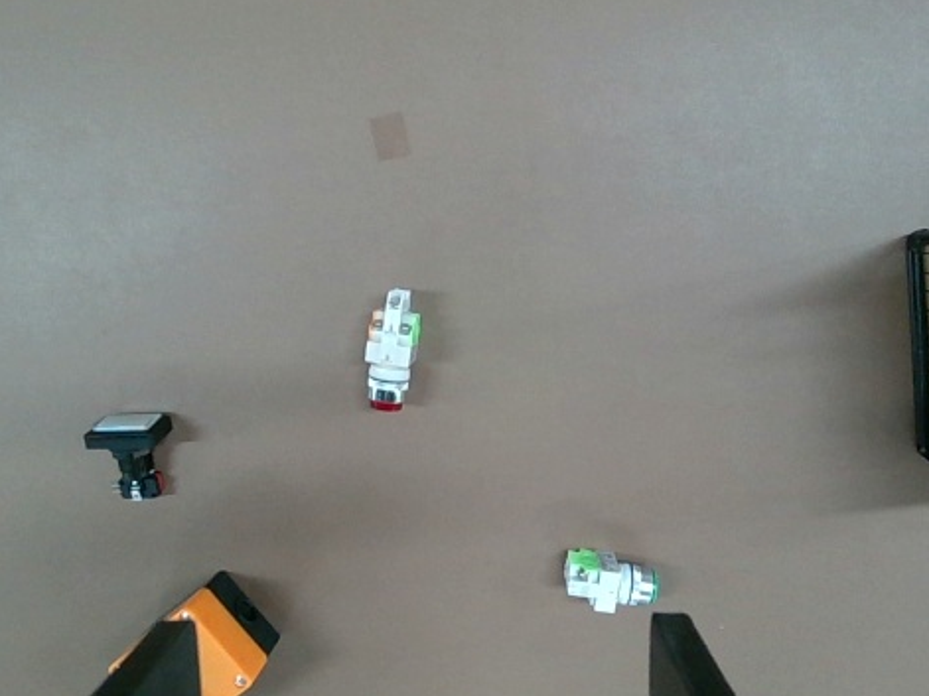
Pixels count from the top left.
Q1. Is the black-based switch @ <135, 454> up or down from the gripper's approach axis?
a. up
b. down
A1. b. down

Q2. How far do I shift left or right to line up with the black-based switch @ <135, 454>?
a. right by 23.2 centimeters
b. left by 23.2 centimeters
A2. b. left by 23.2 centimeters

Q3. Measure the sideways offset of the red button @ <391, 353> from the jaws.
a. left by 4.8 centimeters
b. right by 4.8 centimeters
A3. a. left by 4.8 centimeters

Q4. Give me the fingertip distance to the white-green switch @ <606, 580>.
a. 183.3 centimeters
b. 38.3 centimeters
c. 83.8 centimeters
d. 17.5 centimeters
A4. b. 38.3 centimeters

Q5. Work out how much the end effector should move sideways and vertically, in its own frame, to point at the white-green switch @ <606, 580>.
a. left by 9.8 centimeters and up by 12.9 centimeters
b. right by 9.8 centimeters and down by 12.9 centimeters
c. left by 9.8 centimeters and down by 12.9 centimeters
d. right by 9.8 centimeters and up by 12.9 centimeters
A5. b. right by 9.8 centimeters and down by 12.9 centimeters

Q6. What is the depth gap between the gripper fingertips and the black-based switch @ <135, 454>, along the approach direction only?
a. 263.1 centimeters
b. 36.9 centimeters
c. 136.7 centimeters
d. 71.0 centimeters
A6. b. 36.9 centimeters

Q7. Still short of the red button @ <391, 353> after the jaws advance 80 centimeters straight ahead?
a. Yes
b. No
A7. b. No

